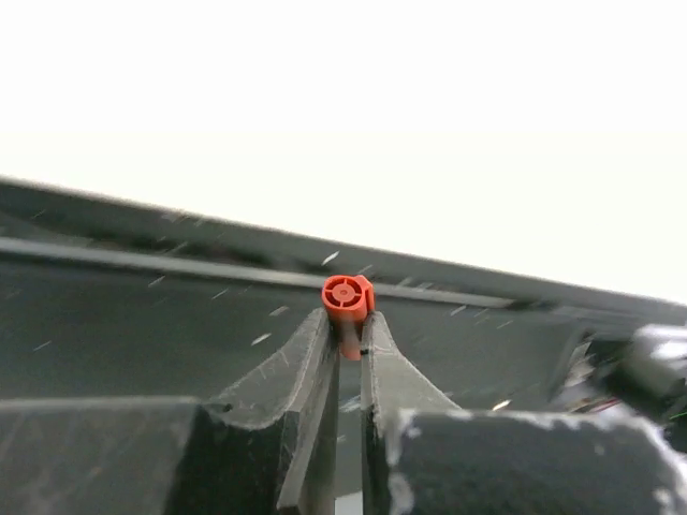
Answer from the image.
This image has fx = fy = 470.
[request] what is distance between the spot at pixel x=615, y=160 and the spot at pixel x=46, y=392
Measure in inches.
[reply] 13.5
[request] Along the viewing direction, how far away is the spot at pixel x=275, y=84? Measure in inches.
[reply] 6.5
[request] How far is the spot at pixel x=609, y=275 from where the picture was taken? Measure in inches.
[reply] 14.7
